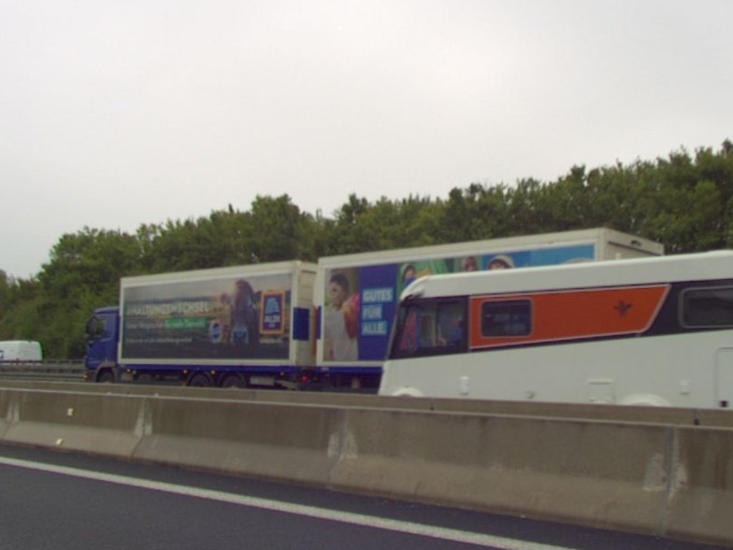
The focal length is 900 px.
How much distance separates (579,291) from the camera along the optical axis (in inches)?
492

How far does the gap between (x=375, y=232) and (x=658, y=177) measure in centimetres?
2210

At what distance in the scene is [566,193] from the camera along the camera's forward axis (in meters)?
59.7

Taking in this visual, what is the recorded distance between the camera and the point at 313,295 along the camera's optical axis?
21.8 m

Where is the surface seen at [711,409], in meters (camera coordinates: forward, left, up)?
(11.05, -4.32, -1.64)

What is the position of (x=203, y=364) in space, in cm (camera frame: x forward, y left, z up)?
(2441, 444, -239)

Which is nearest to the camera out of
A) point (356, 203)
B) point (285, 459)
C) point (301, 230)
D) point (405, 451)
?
point (405, 451)

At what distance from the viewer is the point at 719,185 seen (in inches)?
2069

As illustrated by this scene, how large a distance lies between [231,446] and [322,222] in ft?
206

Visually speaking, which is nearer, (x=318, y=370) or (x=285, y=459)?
(x=285, y=459)

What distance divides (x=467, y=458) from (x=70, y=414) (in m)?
6.71

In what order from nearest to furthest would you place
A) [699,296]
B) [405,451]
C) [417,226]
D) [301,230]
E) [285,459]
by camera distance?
[405,451] < [285,459] < [699,296] < [417,226] < [301,230]

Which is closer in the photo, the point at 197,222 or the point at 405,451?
the point at 405,451

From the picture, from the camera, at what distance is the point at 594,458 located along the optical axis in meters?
7.08

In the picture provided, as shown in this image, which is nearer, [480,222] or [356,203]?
[480,222]

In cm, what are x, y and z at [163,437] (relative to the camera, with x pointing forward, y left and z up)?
(1098, 250, -194)

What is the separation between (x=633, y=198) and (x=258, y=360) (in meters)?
37.3

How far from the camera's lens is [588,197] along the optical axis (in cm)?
5684

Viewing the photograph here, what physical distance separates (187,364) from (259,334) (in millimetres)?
3071

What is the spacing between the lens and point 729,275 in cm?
1108

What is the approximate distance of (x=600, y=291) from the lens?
1231 centimetres

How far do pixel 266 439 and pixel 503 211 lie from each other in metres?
50.5

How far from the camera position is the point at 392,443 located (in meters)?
8.54
